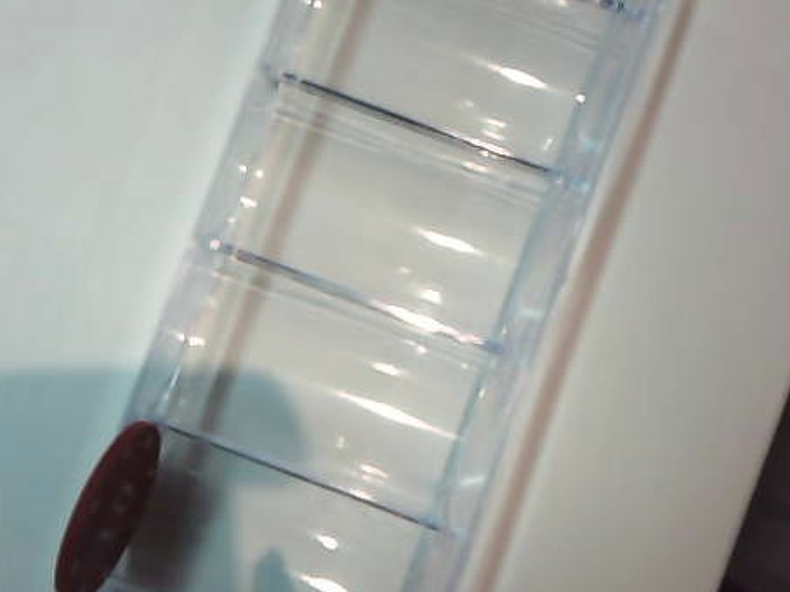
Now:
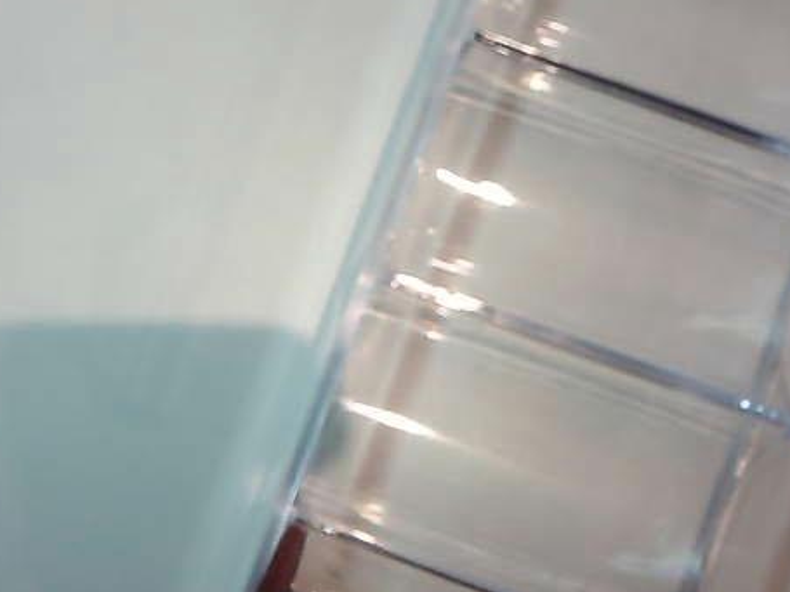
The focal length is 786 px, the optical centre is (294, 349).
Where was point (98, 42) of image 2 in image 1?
[16, 76]
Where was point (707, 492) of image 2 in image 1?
[461, 406]
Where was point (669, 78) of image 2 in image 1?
[436, 105]
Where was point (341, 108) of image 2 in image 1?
[196, 125]
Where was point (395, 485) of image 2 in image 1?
[234, 403]
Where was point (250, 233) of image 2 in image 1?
[129, 217]
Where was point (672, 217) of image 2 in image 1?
[438, 207]
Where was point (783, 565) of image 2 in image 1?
[516, 459]
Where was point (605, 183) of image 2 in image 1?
[389, 181]
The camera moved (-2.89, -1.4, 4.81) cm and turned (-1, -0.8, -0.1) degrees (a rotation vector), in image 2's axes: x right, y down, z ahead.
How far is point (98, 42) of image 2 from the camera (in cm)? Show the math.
In image 1: (16, 76)
Lens distortion: small
With the camera's turn undone = (16, 76) rotated by (1, 0.8, 0.1) degrees = (27, 61)
Parallax in x = 27 − 98 = -71 px
Pixels from centre = 27 − 294 = -267 px
Depth = (focal length × move right − pixels from centre × move ahead) ÷ parallax = (786 × (-2.89) − (-267) × 4.81) ÷ (-71) = (-2271.54 − (-1284.27)) ÷ (-71) = -987.27 ÷ (-71) = 13.9 cm
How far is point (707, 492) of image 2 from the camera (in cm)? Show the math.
In image 1: (461, 406)
Lens distortion: small
With the camera's turn undone = (461, 406) rotated by (1, 0.8, 0.1) degrees = (472, 393)
Parallax in x = 472 − 707 = -235 px
Pixels from centre = 472 − 294 = 178 px
Depth = (focal length × move right − pixels from centre × move ahead) ÷ parallax = (786 × (-2.89) − 178 × 4.81) ÷ (-235) = (-2271.54 − 856.18) ÷ (-235) = -3127.72 ÷ (-235) = 13.3 cm
